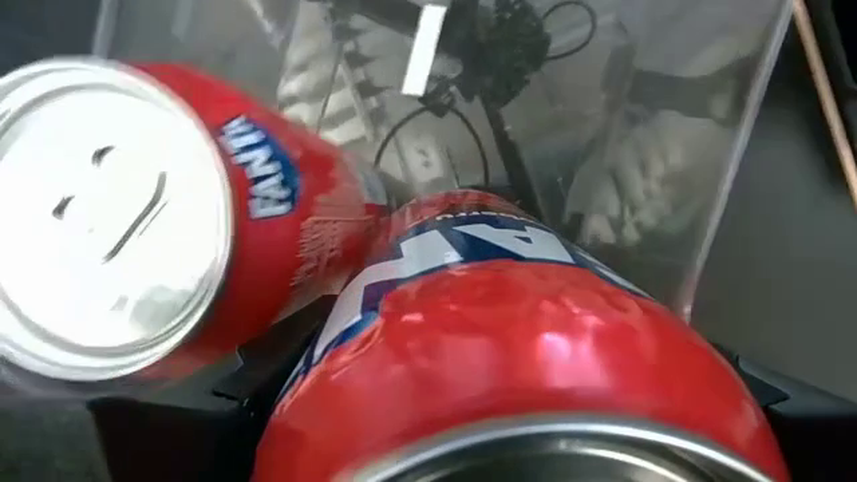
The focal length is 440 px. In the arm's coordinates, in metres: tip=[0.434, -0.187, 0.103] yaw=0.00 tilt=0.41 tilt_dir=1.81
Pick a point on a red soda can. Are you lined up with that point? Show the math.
Red soda can: pixel (498, 367)
Where the gripper would land: (472, 321)
Gap right in the image ≈ 0.004 m
Gap up in the image ≈ 0.001 m
Image right, in the arm's axes = (cos(yaw), sin(yaw)) = (cos(0.00), sin(0.00)) = (1.000, 0.000)
Image up, in the arm's axes = (-sin(yaw), cos(yaw)) = (0.000, 1.000)
Move = gap right × image right + gap up × image up = 0.004 × (1.000, 0.000) + 0.001 × (0.000, 1.000) = (0.004, 0.001) m
Goal = tip + move = (0.434, -0.187) + (0.004, 0.001) = (0.438, -0.186) m
Length of the move = √(0.004² + 0.001²) = 0.004 m
Lined up (within 0.02 m)? 0.004 < 0.02, so yes
